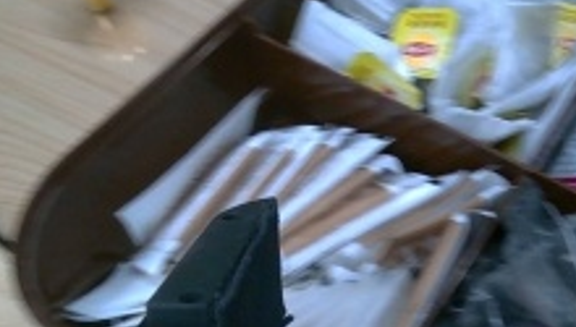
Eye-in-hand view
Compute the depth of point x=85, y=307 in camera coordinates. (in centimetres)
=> Approx. 19.2 cm.
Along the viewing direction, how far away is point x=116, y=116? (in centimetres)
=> Approx. 20.9 cm.
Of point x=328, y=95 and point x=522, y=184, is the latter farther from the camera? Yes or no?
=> No.
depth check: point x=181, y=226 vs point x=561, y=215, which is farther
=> Point x=181, y=226.
